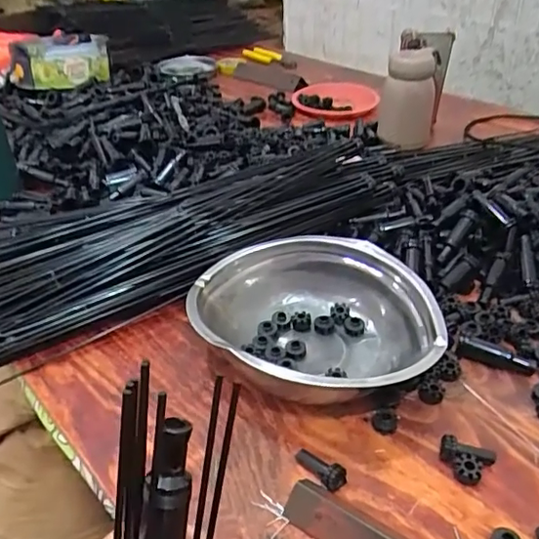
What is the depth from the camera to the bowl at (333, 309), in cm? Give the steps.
Edge pixels: (187, 318), (445, 320)
Actual size across the line of sight ≈ 23.0 cm
Size in the image = √((445 − 187)² + (320 − 318)²) = 258 px
Focal length ≈ 550 px
Distance = focal length × actual size ÷ size in the image = 550 × 23.0 ÷ 258 = 49.0 cm
